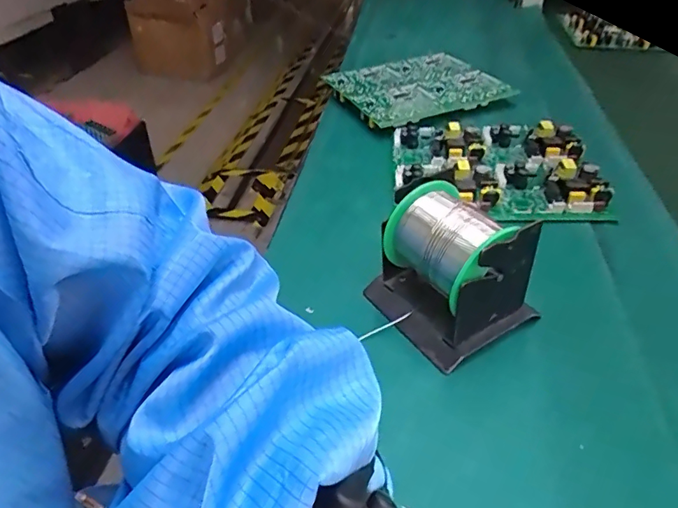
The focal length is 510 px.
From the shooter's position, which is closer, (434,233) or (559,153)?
(434,233)

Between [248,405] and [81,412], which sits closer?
[248,405]

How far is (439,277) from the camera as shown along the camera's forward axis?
326mm

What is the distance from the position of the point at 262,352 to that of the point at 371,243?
8.30 inches

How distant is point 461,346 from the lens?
1.079ft

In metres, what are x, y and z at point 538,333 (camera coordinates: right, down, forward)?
(0.139, 0.056, 0.353)

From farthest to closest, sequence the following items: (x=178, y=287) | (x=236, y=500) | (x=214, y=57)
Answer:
(x=214, y=57) → (x=178, y=287) → (x=236, y=500)

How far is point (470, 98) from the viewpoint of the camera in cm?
59.9

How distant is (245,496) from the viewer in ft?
0.652

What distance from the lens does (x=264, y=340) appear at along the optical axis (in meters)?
0.254

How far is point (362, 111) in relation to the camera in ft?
1.955

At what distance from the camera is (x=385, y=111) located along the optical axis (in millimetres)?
577

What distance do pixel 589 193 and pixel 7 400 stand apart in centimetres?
45.4

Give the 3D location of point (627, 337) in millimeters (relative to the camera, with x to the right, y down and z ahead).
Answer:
(200, 58, 351)

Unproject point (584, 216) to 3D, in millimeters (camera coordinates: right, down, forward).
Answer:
(217, -34, 449)

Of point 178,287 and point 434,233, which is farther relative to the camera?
point 434,233

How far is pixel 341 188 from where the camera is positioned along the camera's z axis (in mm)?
501

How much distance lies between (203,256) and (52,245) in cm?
8.4

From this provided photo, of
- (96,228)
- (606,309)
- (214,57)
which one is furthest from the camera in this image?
(214,57)

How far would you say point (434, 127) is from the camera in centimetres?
54.0

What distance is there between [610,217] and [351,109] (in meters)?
0.313

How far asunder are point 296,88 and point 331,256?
2339 millimetres

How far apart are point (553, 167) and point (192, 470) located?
0.428m
